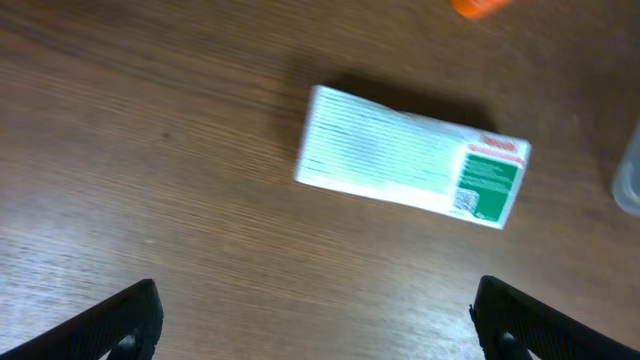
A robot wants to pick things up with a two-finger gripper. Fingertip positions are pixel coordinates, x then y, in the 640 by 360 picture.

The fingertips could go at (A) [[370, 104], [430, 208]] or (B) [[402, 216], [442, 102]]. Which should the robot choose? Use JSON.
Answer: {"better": "B", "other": "too_narrow"}

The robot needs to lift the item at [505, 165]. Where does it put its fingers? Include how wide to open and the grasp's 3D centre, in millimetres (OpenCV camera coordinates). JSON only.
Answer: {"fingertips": [[388, 213], [420, 99]], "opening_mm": 70, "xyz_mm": [50, -14, 194]}

